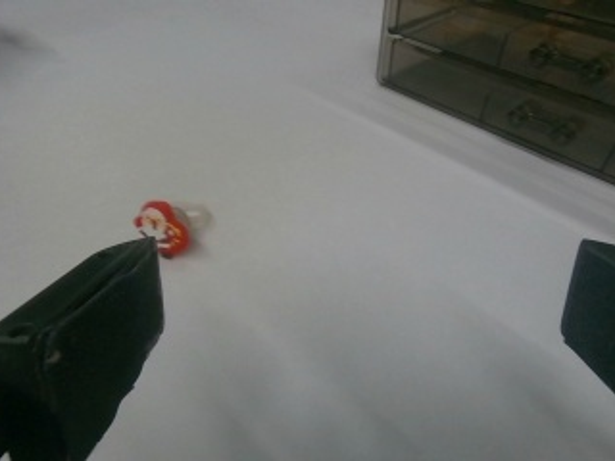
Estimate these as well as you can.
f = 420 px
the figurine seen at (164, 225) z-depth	0.18 m
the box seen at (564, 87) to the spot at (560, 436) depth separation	0.08 m
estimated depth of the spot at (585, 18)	0.19 m
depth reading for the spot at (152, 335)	0.08 m
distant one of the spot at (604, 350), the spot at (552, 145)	the spot at (552, 145)
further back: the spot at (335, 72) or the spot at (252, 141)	the spot at (335, 72)
